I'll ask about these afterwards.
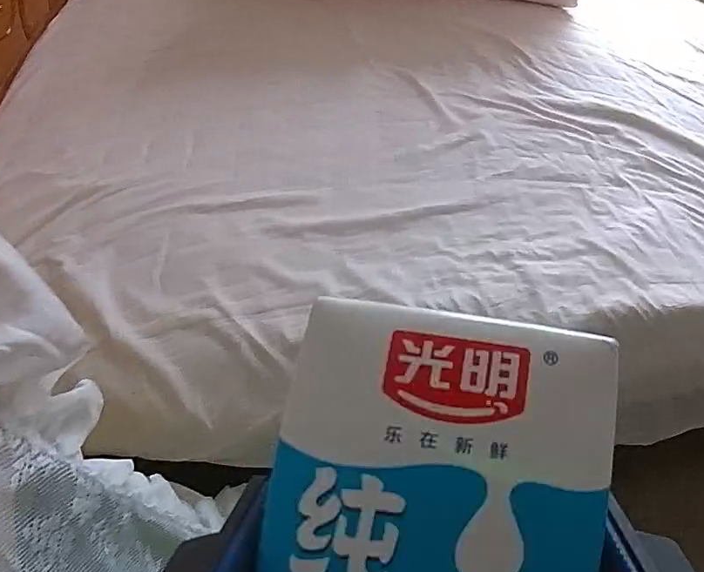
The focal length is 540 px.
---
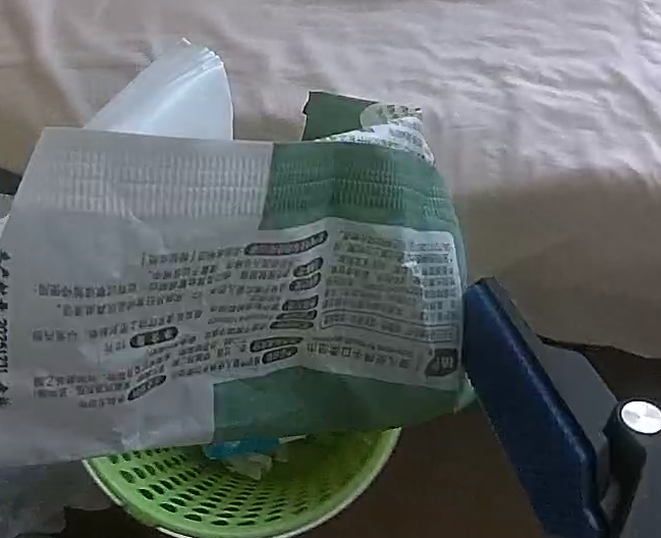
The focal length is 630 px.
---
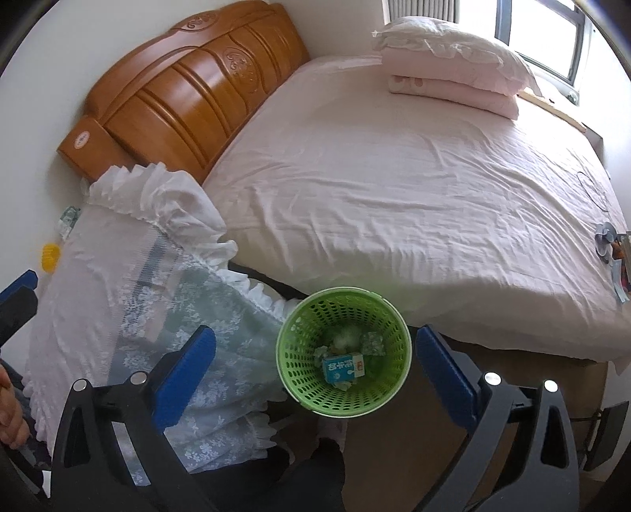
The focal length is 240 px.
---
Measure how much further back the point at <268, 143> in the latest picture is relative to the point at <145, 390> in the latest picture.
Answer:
Roughly 74.7 cm.
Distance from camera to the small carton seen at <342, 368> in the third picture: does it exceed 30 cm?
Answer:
Yes.
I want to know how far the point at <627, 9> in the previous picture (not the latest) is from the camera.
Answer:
Roughly 57.0 cm.
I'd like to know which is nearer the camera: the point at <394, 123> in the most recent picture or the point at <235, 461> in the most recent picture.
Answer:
The point at <235, 461> in the most recent picture.
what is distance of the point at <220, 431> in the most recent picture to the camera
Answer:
Roughly 46.3 cm.
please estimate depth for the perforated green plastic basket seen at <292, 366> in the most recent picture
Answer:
Roughly 49.8 cm.
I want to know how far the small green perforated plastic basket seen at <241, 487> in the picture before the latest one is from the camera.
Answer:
Roughly 61.4 cm.
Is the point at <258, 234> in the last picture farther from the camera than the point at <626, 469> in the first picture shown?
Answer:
No.
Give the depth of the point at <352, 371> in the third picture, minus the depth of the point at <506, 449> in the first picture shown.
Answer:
50.6 cm.
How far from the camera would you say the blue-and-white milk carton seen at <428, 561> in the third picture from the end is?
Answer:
Roughly 8.3 cm.
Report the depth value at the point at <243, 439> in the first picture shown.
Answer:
Roughly 54.3 cm.
